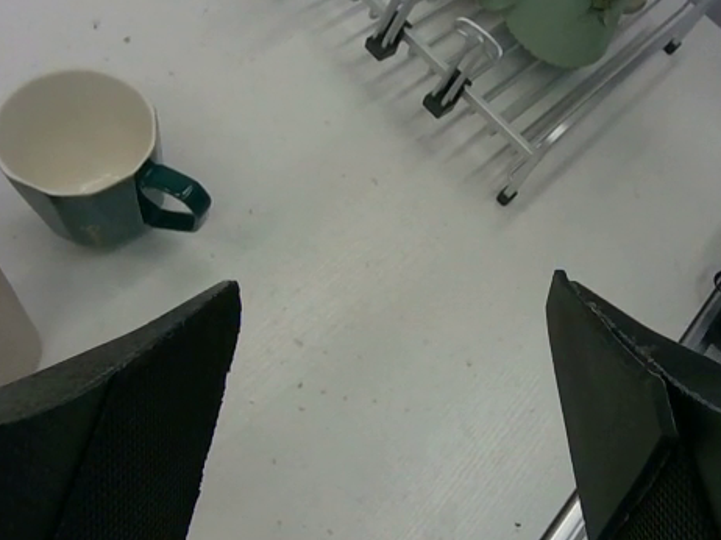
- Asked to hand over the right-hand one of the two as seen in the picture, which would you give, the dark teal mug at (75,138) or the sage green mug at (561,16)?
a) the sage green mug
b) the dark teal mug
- a
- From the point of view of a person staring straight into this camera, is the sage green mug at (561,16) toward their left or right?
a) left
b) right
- a
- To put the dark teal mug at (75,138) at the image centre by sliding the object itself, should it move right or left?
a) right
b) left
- a
